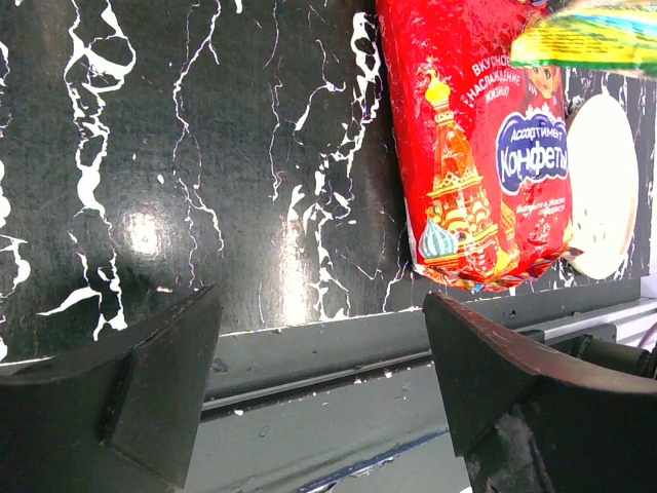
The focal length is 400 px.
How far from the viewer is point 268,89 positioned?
22.5 cm

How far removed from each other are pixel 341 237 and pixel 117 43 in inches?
6.14

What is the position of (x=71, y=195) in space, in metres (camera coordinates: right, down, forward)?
(-0.112, -0.024, 0.172)

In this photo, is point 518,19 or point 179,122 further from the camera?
point 518,19

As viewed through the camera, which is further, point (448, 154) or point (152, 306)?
point (448, 154)

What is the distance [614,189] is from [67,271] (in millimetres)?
564

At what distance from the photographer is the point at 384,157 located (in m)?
0.28

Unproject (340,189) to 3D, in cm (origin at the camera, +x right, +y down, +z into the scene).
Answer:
(0.7, -3.9, 25.6)

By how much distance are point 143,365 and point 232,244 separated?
136 millimetres

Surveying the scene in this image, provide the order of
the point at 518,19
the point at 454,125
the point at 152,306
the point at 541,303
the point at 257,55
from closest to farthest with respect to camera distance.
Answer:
1. the point at 152,306
2. the point at 257,55
3. the point at 454,125
4. the point at 518,19
5. the point at 541,303

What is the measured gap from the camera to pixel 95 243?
0.585 ft

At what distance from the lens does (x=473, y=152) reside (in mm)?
256

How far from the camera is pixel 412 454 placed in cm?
29.8

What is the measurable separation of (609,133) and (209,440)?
1.721 ft

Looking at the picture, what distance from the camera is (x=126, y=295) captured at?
18.7 cm

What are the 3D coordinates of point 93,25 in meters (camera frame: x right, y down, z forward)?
(-0.104, -0.099, 0.175)

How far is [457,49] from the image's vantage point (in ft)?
0.82

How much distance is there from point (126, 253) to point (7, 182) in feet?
0.17

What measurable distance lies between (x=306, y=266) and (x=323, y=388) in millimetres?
80

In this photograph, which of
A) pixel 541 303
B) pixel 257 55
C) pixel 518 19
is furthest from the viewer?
pixel 541 303

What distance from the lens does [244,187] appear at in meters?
0.22

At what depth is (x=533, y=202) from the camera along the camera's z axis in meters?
0.32

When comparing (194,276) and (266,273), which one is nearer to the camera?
(194,276)
